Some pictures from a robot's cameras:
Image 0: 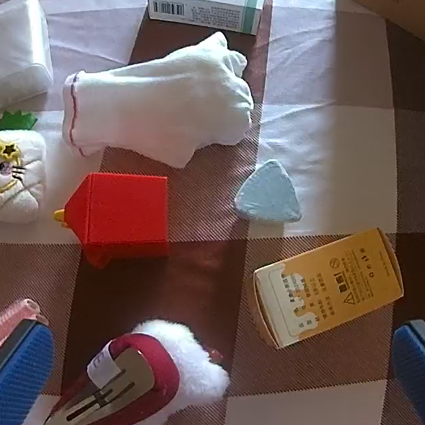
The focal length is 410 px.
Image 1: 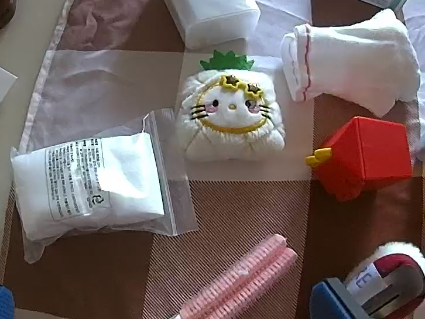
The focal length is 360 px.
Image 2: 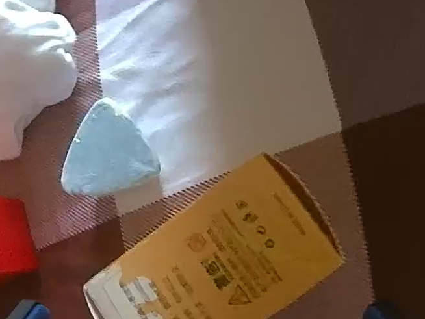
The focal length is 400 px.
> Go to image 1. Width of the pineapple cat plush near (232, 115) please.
about 0.067 meters
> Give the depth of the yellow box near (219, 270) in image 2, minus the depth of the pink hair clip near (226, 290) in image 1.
-0.089 meters
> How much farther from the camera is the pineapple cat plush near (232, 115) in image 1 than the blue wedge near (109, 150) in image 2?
0.064 meters
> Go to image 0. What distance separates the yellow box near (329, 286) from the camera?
about 0.218 meters
